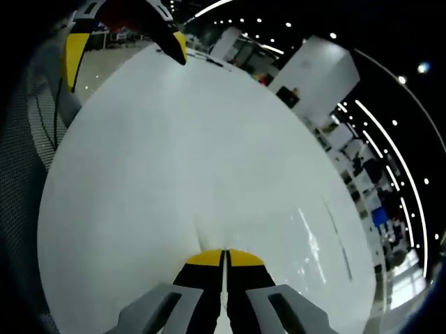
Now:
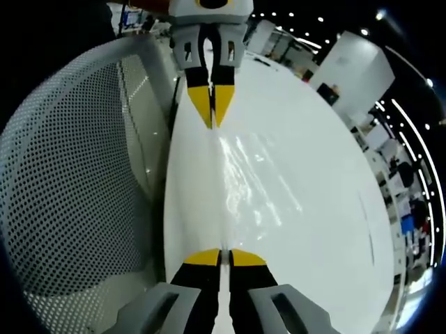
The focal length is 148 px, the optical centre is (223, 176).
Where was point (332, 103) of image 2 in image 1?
[292, 105]
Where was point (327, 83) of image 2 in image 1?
[287, 86]
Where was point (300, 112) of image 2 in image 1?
[248, 109]
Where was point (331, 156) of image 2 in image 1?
[287, 160]
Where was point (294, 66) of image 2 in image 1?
[256, 72]
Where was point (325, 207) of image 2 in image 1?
[276, 236]
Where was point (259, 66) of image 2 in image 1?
[210, 66]
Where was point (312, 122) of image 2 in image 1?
[263, 121]
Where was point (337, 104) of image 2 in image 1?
[297, 106]
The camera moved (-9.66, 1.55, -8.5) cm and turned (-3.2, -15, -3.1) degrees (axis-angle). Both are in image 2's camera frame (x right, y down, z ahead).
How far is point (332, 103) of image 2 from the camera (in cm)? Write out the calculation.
Match in image 1: (292, 105)
Lens distortion: too large to triangulate
Depth by eye ≈ 166.0 cm
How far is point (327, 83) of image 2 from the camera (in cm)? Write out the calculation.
Match in image 1: (287, 86)
Lens distortion: too large to triangulate
Depth by eye ≈ 161.0 cm
